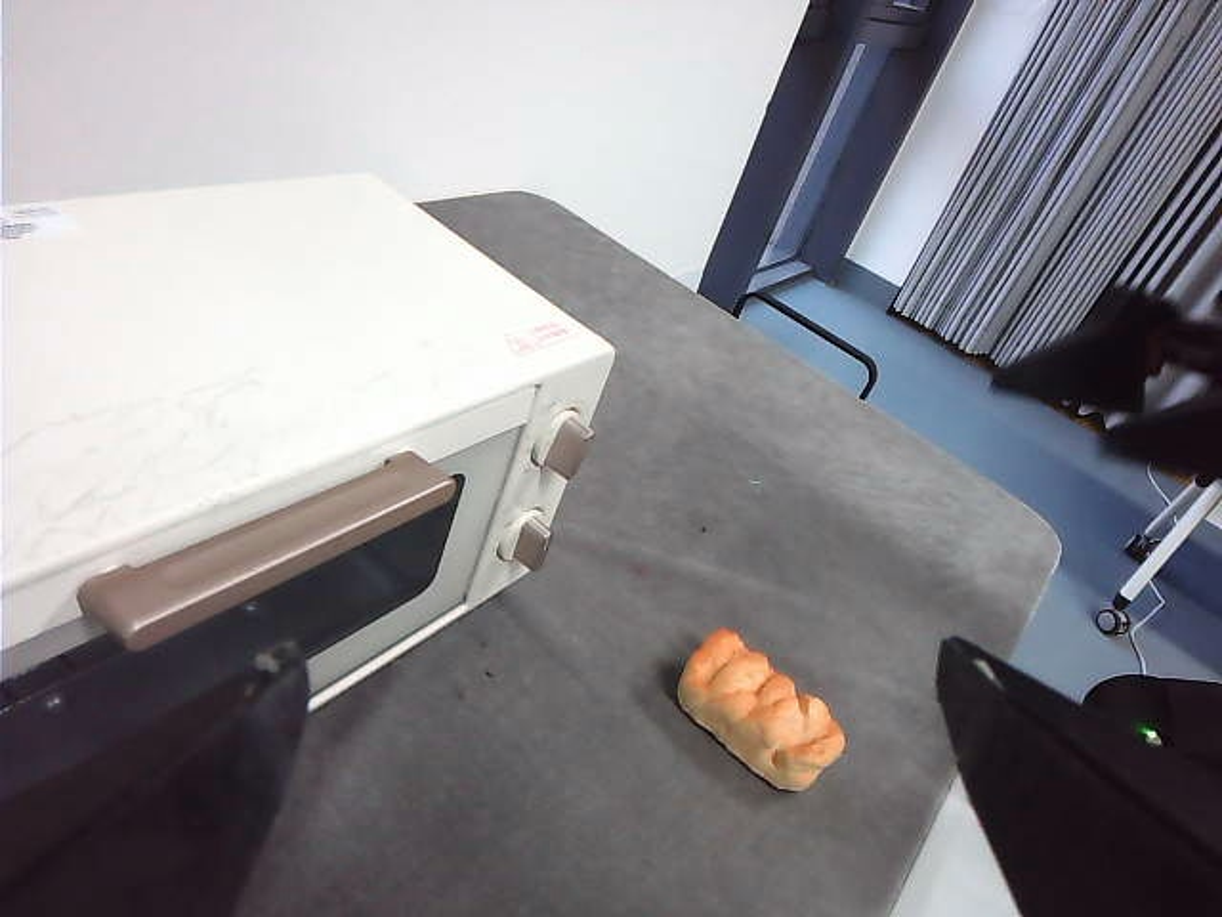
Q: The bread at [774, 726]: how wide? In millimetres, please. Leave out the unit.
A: 58
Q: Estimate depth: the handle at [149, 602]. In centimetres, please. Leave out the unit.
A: 26.8
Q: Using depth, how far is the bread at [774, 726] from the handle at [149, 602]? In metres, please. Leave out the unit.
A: 0.362
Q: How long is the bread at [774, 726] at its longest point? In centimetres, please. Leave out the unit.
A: 10.2
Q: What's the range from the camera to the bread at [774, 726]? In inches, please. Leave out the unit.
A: 20.4
